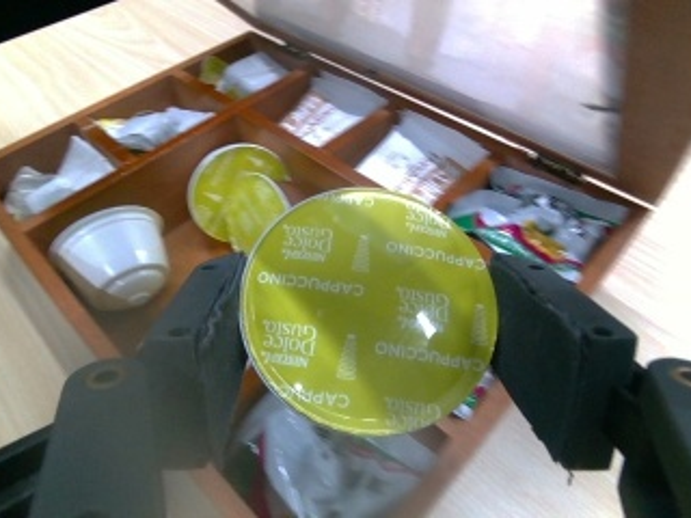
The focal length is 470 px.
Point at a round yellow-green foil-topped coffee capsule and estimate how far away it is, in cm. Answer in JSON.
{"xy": [368, 303], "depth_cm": 8.6}
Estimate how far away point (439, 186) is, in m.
0.229
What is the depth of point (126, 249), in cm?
21.0
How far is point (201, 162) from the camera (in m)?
0.256
